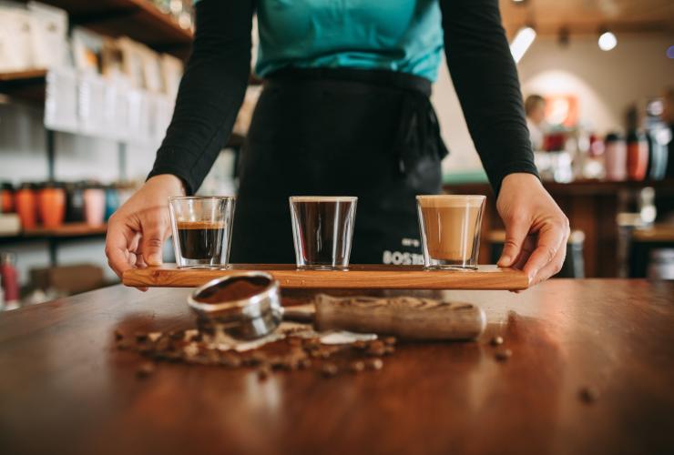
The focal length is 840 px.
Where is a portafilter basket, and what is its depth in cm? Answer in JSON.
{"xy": [239, 308], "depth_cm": 68.4}
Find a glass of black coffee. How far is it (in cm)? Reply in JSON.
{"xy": [322, 230], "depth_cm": 83.7}
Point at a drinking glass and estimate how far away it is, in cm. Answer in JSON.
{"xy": [450, 230], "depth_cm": 84.7}
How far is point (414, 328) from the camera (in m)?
0.704
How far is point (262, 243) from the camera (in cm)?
109.9
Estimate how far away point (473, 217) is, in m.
0.838
